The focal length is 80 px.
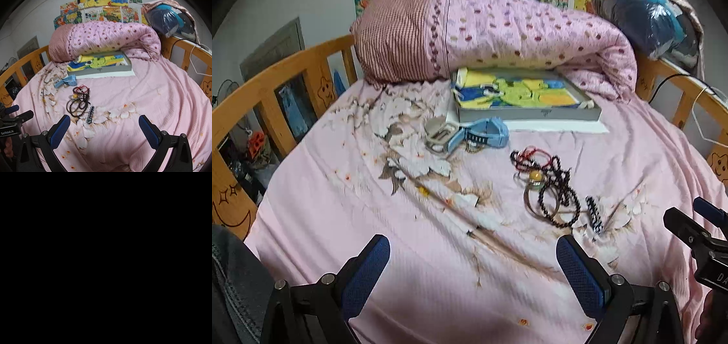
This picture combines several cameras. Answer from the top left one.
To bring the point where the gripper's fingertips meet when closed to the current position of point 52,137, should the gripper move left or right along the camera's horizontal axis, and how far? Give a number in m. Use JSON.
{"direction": "left", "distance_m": 0.051}

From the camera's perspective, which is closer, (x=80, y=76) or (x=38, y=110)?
(x=38, y=110)

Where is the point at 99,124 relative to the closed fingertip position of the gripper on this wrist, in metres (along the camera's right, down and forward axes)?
(-0.014, 0.045, 0.062)

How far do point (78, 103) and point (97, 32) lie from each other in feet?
1.62

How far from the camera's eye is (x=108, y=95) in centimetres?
28.1

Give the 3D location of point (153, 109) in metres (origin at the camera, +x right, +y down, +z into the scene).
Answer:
(0.144, 0.050, 0.204)

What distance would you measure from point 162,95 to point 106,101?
0.20 m

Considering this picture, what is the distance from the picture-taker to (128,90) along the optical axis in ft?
0.94

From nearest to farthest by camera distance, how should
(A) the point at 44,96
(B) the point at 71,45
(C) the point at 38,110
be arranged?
(C) the point at 38,110 < (A) the point at 44,96 < (B) the point at 71,45

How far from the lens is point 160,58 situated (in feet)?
1.42

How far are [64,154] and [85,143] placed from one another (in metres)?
0.07

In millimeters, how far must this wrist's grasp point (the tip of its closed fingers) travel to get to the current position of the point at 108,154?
98

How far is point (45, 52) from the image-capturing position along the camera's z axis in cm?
112.1

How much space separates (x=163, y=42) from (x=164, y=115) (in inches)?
23.56

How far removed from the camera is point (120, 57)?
52.9 cm

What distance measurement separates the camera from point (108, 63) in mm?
485

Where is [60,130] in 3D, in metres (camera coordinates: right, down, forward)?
(-0.050, 0.044, 0.075)

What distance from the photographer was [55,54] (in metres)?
0.54

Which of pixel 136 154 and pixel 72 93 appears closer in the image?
pixel 136 154

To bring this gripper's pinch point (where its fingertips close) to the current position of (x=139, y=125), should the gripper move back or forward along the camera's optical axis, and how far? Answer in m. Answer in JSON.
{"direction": "back", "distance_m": 0.028}

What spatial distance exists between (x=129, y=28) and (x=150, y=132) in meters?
0.55

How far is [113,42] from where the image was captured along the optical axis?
44.8cm

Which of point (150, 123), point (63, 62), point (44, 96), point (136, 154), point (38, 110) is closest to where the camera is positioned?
point (150, 123)

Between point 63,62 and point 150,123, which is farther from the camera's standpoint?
point 63,62

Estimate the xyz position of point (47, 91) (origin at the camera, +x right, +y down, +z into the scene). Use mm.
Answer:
(-274, -1, 325)

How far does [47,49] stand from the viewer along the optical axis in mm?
617

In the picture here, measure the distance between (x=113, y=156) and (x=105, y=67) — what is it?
1.169 feet
